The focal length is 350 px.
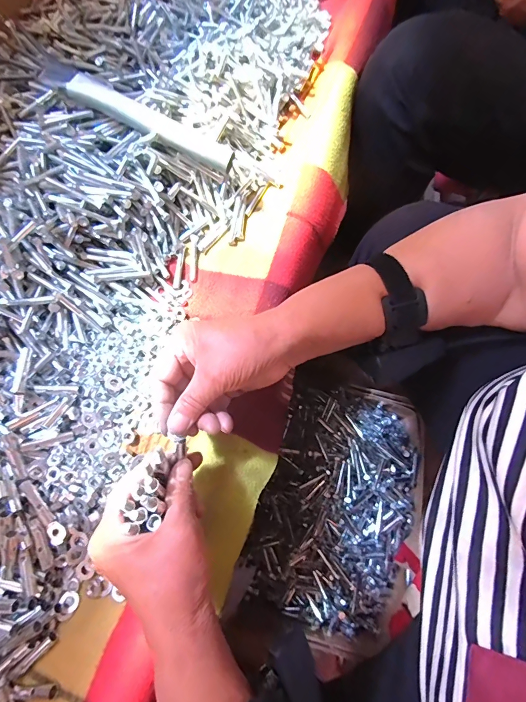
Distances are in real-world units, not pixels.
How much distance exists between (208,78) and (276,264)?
0.861ft

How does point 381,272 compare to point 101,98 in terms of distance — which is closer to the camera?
point 381,272

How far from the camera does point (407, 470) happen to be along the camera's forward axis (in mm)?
589

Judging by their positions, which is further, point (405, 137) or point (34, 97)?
point (405, 137)

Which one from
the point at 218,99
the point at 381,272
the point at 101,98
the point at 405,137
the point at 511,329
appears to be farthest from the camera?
the point at 405,137

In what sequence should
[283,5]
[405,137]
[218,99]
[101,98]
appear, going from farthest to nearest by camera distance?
1. [283,5]
2. [405,137]
3. [218,99]
4. [101,98]

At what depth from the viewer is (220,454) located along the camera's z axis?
0.336 m

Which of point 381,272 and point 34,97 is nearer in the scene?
point 381,272

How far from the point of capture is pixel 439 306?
0.289m

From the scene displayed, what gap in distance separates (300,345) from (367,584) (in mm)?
463

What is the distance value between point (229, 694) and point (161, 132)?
48.2 centimetres

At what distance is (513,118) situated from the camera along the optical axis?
46.3 centimetres

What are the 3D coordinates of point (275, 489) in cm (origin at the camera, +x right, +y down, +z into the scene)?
(2.0, 22.8, 57.4)

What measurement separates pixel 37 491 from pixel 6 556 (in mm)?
55

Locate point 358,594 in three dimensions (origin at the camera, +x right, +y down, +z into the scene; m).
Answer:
(0.147, 0.374, 0.537)

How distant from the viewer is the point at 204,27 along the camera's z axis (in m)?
0.481

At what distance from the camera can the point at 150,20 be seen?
1.610 feet

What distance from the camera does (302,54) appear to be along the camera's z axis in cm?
49.3

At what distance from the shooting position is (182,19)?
50.0 cm

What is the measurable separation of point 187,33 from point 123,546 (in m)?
0.631

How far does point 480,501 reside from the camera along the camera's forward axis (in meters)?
0.259

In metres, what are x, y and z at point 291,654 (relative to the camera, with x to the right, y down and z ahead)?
(0.021, 0.219, 0.253)

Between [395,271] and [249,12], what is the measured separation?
51.7 cm
